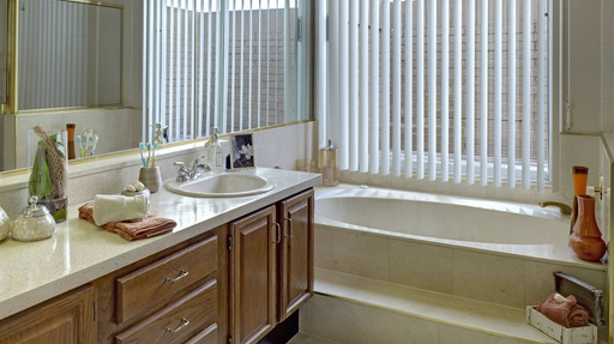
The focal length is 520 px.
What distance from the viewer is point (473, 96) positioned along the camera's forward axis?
343cm

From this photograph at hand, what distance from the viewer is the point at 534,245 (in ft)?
9.61

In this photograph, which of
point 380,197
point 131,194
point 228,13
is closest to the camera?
point 131,194

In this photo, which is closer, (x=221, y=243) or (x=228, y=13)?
(x=221, y=243)

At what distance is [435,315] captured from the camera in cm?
253

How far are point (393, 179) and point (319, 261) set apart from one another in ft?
3.23

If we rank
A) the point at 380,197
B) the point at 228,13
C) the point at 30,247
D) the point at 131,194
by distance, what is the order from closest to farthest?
the point at 30,247 → the point at 131,194 → the point at 228,13 → the point at 380,197

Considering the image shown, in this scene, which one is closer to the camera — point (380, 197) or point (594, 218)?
point (594, 218)

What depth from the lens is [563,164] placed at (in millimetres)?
3235

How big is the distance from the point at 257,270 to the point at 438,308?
3.26ft

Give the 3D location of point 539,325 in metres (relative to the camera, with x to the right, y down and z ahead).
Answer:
(0.99, 0.66, 2.41)

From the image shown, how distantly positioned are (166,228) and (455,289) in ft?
5.63

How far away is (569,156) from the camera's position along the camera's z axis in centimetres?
321

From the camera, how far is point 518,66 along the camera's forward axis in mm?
3303

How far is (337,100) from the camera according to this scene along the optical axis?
3.80 meters

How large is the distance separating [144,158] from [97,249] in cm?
77

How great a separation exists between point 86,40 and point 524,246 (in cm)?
223

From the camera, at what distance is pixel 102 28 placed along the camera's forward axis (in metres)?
1.93

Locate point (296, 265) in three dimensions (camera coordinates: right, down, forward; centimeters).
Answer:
(-5, 43, 242)

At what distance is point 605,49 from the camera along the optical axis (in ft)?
9.95

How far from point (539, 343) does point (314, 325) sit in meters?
1.02

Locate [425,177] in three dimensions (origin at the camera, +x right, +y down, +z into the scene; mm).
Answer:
(782, 37, 3637)

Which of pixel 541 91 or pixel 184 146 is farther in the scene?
pixel 541 91
